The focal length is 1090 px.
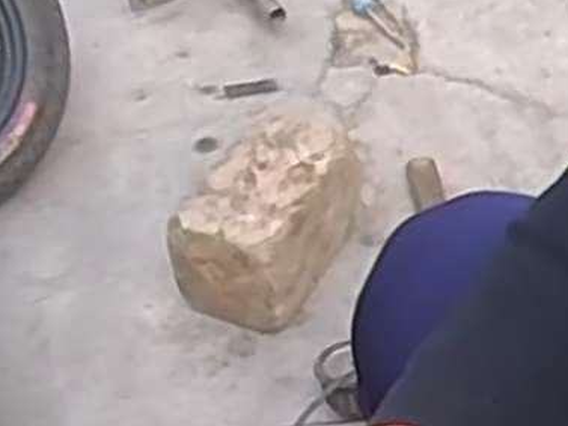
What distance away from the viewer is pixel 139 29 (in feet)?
4.400

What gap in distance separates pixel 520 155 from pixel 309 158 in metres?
0.285

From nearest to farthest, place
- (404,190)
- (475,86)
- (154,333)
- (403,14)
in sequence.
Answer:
(154,333) → (404,190) → (475,86) → (403,14)

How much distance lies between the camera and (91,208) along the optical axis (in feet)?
3.687

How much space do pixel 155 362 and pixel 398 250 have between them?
548 millimetres

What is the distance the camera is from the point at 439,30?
136.3cm

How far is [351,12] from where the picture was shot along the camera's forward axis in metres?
1.405

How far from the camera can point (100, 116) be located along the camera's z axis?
1.230 m

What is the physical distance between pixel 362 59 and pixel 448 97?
0.404 ft

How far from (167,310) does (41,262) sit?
137mm

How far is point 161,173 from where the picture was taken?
115.5 centimetres

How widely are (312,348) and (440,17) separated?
1.884 ft

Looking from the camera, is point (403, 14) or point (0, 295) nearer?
point (0, 295)

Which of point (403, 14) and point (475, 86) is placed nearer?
point (475, 86)

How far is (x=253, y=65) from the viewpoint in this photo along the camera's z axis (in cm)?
129.3

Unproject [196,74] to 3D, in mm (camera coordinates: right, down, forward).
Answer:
(-99, -157, 1281)

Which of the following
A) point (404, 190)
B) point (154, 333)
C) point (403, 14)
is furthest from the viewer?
point (403, 14)

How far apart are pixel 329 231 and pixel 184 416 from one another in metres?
0.233

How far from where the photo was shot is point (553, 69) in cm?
129.8

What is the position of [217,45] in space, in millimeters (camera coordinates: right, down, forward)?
(-77, -196, 1325)

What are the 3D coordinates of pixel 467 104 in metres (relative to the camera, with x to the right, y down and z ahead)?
(0.211, -0.123, 1.255)

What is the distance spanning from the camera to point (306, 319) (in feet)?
3.286
